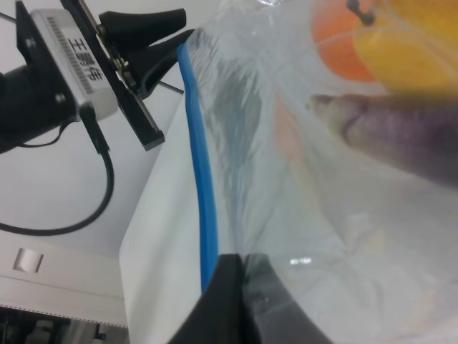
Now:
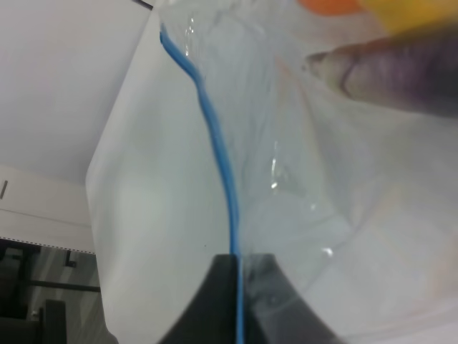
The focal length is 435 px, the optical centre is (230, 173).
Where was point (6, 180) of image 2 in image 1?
[42, 254]
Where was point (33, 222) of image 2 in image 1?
[66, 295]
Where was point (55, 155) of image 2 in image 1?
[91, 230]
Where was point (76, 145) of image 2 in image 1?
[111, 220]
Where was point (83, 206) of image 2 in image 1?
[115, 278]
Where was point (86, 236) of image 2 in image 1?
[117, 308]
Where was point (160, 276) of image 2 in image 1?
out of view
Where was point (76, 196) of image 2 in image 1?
[109, 267]
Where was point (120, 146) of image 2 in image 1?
[154, 222]
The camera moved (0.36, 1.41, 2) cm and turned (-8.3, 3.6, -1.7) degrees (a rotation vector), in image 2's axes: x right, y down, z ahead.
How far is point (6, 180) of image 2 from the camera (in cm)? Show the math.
In image 1: (42, 254)
Lens distortion: small
Without the rotation = (42, 254) rotated by (8.3, -3.6, 1.7) degrees = (10, 185)
Disparity in y = 185 − 180 = 5 px, too small to triangulate
Depth ≈ 131.2 cm
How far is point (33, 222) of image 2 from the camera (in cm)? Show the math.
In image 1: (66, 295)
Lens distortion: small
Without the rotation = (66, 295) rotated by (8.3, -3.6, 1.7) degrees = (37, 226)
Disparity in x = 37 − 33 = 4 px, too small to triangulate
Depth ≈ 143.8 cm
